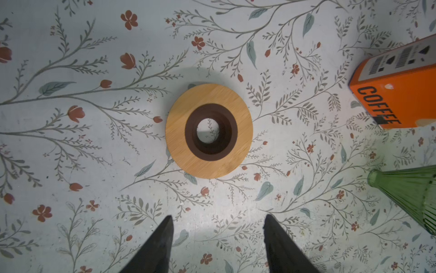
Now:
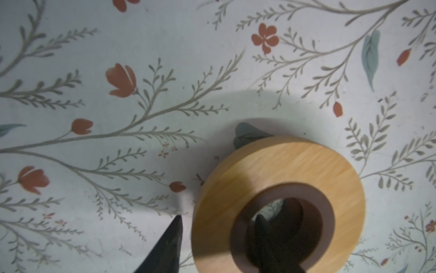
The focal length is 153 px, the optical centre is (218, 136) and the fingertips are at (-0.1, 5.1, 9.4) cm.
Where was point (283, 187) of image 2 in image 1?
[208, 105]
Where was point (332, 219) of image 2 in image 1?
[235, 124]
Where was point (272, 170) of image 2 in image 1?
[201, 97]
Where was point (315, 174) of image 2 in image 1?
[222, 99]
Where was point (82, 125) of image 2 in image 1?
[106, 83]
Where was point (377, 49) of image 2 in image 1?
[254, 49]
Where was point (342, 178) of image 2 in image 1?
[236, 101]
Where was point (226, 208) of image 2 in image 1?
[180, 116]
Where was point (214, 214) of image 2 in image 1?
[175, 119]
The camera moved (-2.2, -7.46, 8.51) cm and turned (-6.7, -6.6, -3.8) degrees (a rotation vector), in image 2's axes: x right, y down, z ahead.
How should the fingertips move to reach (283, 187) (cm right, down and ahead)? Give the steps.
Same point in image 1: (208, 105)
Lens distortion: small
With the camera's turn undone = (208, 105) rotated by (6.7, 6.6, 3.8) degrees = (228, 86)
Disparity in y = 86 − 187 = -101 px
Pixels from centre = 86 − 136 = -50 px
Depth = (focal length × move down − pixels from centre × move ahead) / disparity = (153 × (-7.46) − (-50) × 8.51) / (-101) = (-1141.38 − (-425.5)) / (-101) = -715.88 / (-101) = 7.1 cm
Right of the camera ≈ 3.0 cm
Down from the camera ≈ 2.2 cm
From the fingertips = (right, down, depth) − fingertips = (3.0, 2.2, 7.1) − (-0.1, 5.1, 9.4) = (3.1, -2.9, -2.3) cm
Between the fingers? no
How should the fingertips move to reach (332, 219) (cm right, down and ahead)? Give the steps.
Same point in image 1: (235, 124)
Lens distortion: small
With the camera's turn undone = (235, 124) rotated by (6.7, 6.6, 3.8) degrees = (255, 107)
Disparity in y = 107 − 219 = -112 px
Pixels from centre = 107 − 136 = -29 px
Depth = (focal length × move down − pixels from centre × move ahead) / disparity = (153 × (-7.46) − (-29) × 8.51) / (-112) = (-1141.38 − (-246.79)) / (-112) = -894.59 / (-112) = 8.0 cm
Right of the camera ≈ 6.0 cm
Down from the camera ≈ 4.0 cm
From the fingertips = (right, down, depth) − fingertips = (6.0, 4.0, 8.0) − (-0.1, 5.1, 9.4) = (6.1, -1.1, -1.4) cm
Between the fingers? no
